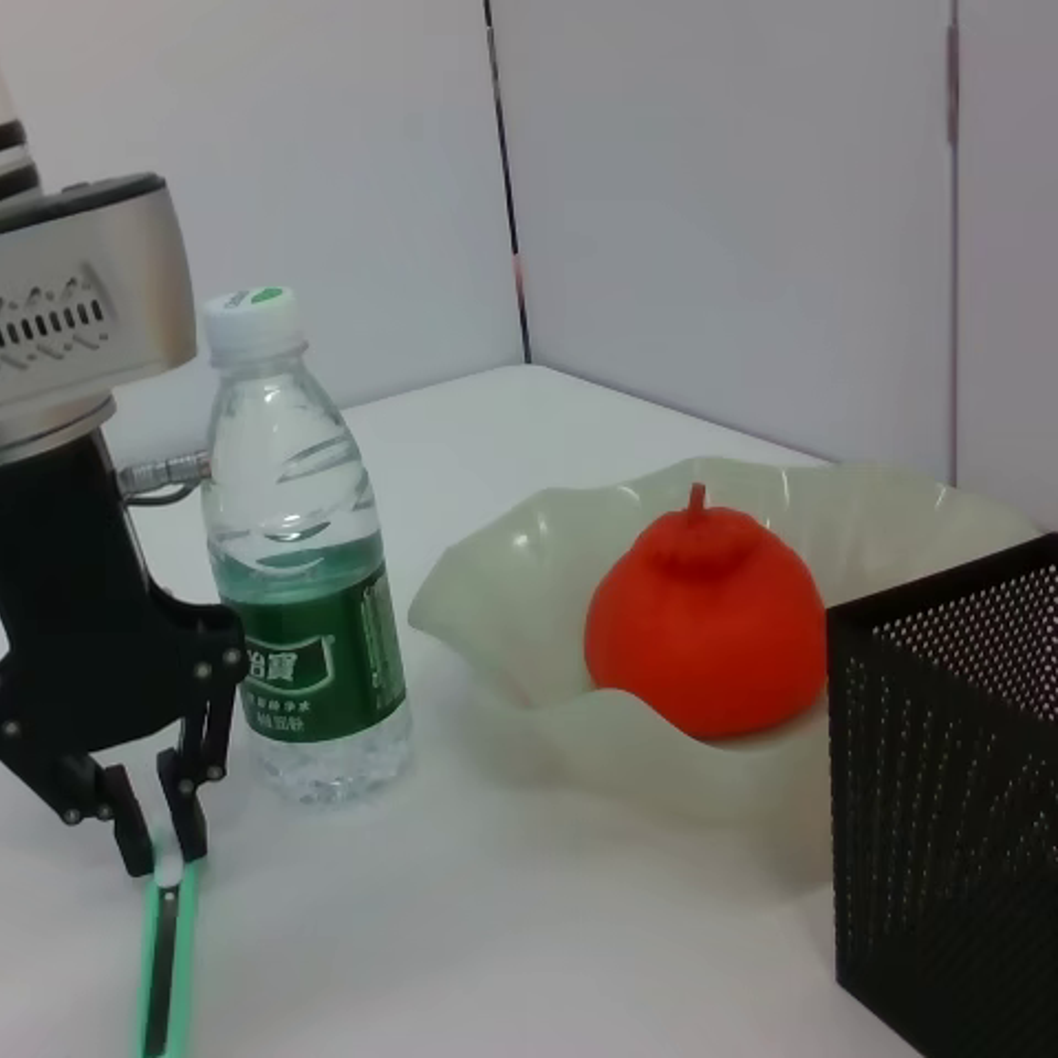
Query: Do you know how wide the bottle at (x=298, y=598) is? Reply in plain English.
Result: Best guess: 5.9 cm.
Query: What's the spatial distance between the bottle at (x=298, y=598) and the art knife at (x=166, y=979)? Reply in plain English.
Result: Close to 12.4 cm.
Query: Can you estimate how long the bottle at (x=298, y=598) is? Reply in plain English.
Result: About 17.9 cm, I think.
